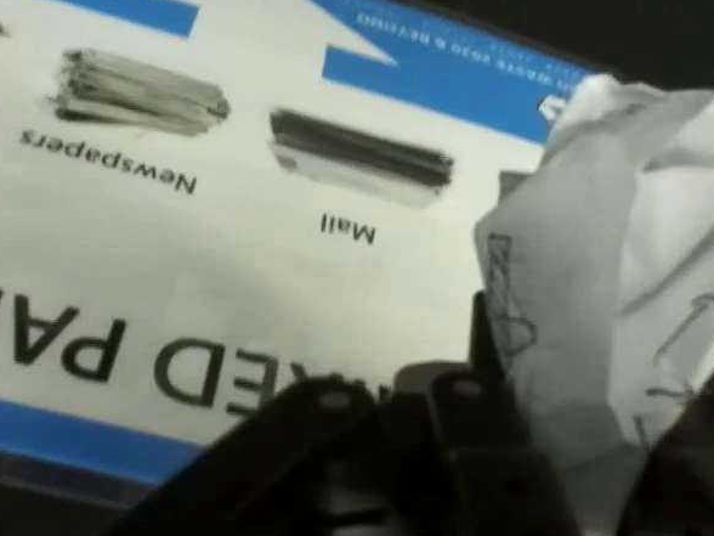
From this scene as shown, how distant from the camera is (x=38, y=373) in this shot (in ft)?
0.632

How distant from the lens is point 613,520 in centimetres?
12.5

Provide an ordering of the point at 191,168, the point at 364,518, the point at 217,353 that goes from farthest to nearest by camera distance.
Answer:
the point at 191,168, the point at 217,353, the point at 364,518

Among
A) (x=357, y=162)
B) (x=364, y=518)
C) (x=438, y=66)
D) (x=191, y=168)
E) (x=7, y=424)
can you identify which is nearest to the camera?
(x=364, y=518)

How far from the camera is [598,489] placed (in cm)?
12.6

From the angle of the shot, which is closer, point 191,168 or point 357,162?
point 191,168

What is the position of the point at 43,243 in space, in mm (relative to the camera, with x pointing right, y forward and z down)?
(-76, 215, -6)

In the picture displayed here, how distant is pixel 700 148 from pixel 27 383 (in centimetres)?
14.1

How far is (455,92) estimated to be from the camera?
0.312 m

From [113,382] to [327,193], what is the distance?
0.288 feet

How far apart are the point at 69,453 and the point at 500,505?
11.6cm

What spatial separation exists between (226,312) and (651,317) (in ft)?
0.390

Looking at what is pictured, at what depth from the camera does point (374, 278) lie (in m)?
0.241

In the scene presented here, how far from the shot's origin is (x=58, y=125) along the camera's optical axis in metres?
0.241

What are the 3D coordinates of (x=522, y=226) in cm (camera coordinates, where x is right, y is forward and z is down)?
(2.6, 13.9, -0.7)

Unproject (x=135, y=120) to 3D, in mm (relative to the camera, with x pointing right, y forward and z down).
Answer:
(-63, 252, -42)

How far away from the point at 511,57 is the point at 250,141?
0.419 feet

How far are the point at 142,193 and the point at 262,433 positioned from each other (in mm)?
134

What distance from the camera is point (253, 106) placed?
0.893 ft

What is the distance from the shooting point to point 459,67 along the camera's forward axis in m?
0.325

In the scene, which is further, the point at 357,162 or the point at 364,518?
the point at 357,162

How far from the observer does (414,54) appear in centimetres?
32.1

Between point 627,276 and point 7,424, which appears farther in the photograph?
point 7,424
